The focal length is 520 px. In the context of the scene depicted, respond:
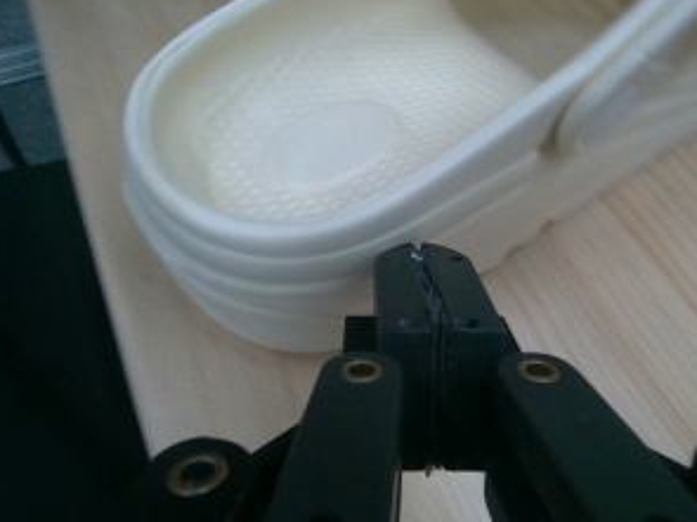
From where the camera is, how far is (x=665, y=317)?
14.9cm

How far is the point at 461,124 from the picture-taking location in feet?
0.576

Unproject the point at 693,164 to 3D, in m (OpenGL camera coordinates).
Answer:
(0.124, 0.035, -0.176)

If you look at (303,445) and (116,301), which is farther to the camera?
(116,301)

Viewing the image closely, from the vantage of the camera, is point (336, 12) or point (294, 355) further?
point (336, 12)

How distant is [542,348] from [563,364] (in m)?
0.077

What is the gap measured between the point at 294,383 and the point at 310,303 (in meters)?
0.030

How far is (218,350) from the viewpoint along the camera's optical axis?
143 millimetres

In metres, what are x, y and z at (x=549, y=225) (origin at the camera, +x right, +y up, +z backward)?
(0.065, 0.011, -0.163)

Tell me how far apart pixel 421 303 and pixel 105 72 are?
0.164 m

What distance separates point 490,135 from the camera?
0.107 meters

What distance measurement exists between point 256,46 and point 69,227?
12.7cm

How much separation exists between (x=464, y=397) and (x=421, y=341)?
0.011 m

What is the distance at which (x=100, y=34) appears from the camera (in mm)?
199

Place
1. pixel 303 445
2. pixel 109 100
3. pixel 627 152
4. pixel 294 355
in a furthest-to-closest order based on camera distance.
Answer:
pixel 109 100 → pixel 627 152 → pixel 294 355 → pixel 303 445

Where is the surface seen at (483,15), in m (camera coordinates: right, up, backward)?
(0.053, 0.097, -0.198)

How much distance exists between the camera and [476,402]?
0.077 m

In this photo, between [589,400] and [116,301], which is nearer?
[589,400]

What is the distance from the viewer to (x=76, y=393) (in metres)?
0.202

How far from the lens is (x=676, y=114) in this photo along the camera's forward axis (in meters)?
0.164

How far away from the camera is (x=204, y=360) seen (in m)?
0.142

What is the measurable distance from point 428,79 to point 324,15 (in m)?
0.044

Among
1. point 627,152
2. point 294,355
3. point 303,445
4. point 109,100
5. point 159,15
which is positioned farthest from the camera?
point 159,15
